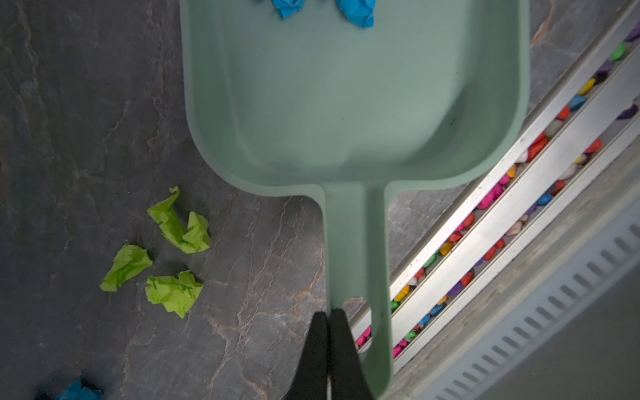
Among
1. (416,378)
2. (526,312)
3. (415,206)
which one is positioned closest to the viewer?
(415,206)

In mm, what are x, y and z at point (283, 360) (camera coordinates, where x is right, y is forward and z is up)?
(-34, 187, -127)

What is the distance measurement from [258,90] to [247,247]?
0.095 metres

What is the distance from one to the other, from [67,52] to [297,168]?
138 millimetres

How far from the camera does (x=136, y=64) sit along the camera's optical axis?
123mm

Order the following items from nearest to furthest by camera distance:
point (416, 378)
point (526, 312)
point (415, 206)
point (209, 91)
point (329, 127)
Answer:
point (209, 91) < point (329, 127) < point (415, 206) < point (526, 312) < point (416, 378)

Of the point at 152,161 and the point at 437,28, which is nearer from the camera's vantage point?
the point at 437,28

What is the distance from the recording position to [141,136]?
13.5 cm

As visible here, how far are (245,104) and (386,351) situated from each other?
5.03 inches

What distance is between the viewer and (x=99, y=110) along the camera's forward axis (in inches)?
5.14

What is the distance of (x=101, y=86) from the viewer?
127 mm

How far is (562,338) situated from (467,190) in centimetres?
14.8

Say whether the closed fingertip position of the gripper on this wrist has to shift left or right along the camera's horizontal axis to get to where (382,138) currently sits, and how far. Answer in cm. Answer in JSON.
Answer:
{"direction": "right", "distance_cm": 3.3}

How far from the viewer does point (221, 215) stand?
0.489ft

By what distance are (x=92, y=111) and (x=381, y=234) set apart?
174 millimetres

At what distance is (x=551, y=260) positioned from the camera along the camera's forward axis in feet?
0.517

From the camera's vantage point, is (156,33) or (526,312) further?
(526,312)

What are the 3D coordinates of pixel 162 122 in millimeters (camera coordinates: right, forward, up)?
(-95, 132, 41)

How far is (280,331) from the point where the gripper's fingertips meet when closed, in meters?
0.103

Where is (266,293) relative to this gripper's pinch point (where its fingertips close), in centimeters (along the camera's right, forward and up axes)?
(-4.2, 7.3, -1.6)

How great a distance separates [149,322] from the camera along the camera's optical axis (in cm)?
17.8

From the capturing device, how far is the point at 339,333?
0.076 meters

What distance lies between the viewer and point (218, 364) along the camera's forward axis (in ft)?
0.623

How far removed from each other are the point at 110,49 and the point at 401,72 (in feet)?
0.514

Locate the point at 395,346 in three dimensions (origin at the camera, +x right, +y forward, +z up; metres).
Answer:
(0.061, 0.190, -0.118)

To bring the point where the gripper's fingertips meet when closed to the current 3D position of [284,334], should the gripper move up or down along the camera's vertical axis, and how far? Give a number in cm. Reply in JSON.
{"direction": "down", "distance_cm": 5.2}

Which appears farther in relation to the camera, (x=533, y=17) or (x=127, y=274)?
(x=127, y=274)
